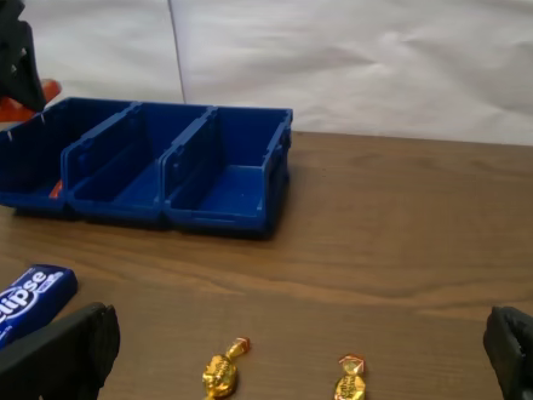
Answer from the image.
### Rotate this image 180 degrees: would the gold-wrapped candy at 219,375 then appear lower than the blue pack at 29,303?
no

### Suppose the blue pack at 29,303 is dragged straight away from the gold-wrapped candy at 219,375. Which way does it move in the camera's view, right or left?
left

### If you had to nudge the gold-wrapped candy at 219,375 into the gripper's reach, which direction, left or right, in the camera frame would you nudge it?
right

